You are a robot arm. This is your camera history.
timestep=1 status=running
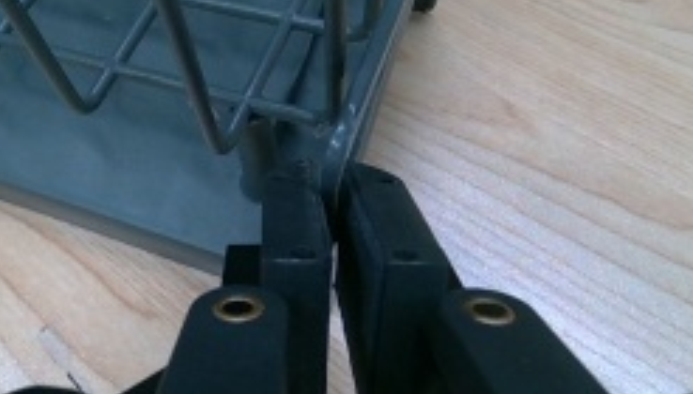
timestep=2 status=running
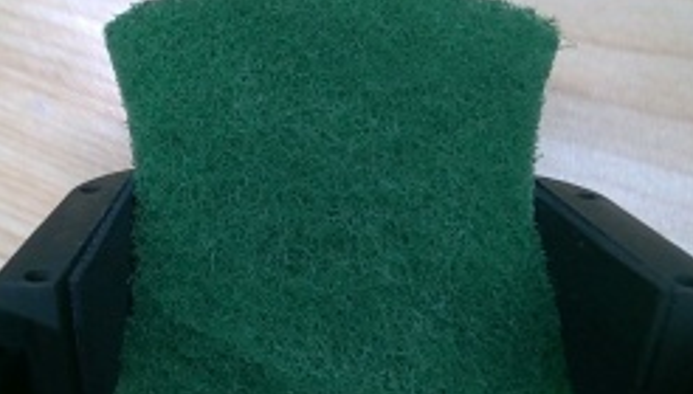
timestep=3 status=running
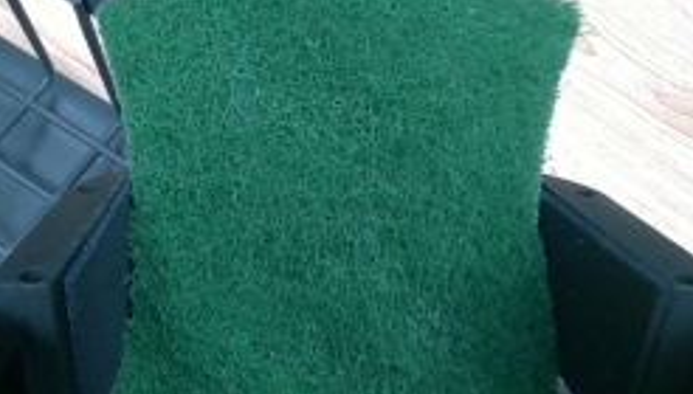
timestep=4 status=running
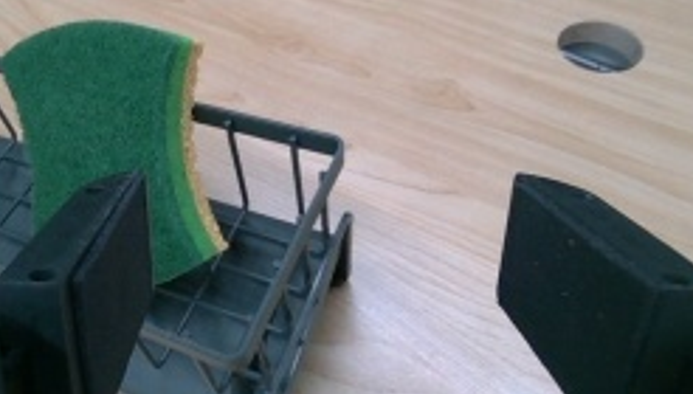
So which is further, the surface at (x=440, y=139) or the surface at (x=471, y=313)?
The surface at (x=440, y=139) is the farther one.

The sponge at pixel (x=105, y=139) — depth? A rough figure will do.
Looks like 21 cm.

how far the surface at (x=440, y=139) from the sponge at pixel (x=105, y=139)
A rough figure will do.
Just about 20 cm.

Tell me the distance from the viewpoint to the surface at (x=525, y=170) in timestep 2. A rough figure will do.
Looks like 9 cm.

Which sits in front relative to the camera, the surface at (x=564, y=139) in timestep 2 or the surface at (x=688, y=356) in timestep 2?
The surface at (x=688, y=356) in timestep 2 is nearer.

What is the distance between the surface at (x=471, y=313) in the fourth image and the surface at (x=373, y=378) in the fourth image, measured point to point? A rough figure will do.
roughly 6 cm

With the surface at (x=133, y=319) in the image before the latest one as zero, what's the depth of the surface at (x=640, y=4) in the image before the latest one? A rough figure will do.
About 20 cm further away.

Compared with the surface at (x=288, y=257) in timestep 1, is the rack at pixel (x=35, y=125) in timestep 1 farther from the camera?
Yes.

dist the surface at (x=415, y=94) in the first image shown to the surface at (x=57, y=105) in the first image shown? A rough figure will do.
Around 9 cm.

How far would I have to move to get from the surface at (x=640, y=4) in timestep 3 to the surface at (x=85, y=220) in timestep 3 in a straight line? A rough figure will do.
~27 cm

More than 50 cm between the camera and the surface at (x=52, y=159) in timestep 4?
No.

